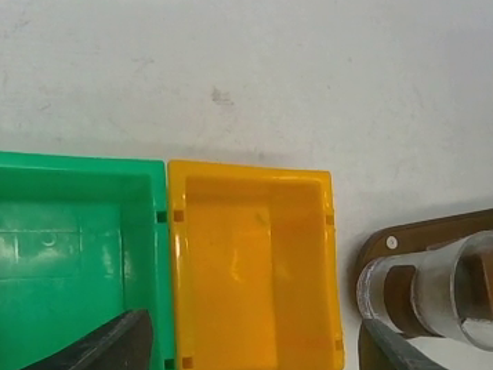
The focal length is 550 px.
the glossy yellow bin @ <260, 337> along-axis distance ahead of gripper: 14.8cm.
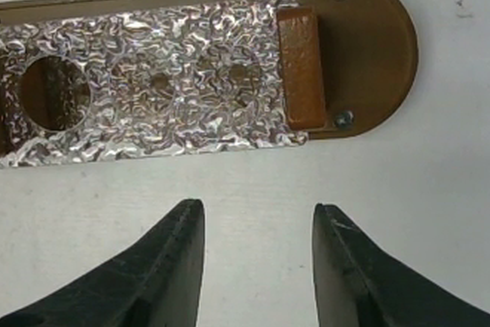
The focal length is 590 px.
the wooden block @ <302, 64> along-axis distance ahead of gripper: 12.4cm.
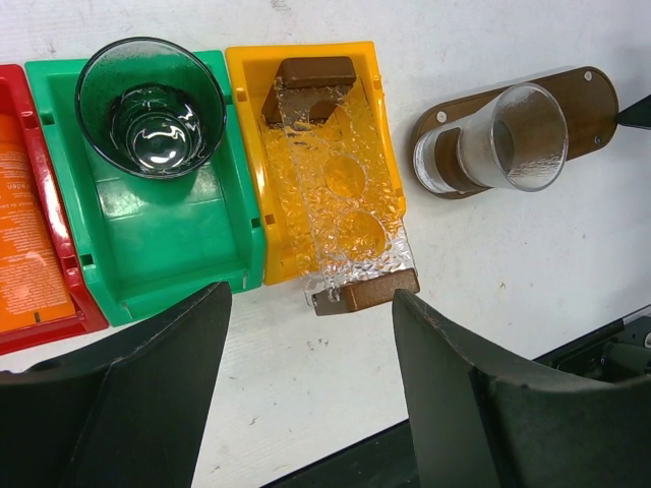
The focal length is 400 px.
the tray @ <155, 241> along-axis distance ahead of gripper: 13.4cm.
